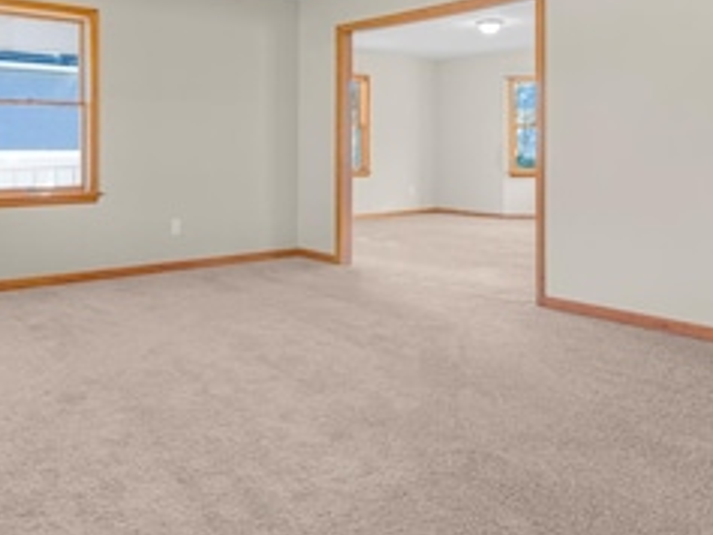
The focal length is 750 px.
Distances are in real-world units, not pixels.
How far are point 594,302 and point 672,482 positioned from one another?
2.43m

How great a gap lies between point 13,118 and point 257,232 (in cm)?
235

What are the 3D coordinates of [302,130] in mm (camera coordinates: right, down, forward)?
(-541, -1347, 6997)

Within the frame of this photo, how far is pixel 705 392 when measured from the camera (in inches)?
136

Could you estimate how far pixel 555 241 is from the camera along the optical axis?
198 inches

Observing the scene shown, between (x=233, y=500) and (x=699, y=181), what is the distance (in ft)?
10.5

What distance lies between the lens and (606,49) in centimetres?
457

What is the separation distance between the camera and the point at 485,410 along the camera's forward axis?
3.18 m

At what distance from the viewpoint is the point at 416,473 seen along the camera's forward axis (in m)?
2.56

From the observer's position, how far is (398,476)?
2.54m

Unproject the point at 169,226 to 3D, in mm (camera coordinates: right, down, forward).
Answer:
(-1605, -390, 6295)

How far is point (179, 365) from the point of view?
12.1ft

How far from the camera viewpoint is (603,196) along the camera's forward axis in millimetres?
4744

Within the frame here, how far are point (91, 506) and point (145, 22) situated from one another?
458 centimetres

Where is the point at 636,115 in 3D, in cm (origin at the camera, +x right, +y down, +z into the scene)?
(164, -94, 450)

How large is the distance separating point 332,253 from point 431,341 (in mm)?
2749

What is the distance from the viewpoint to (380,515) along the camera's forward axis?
2280mm
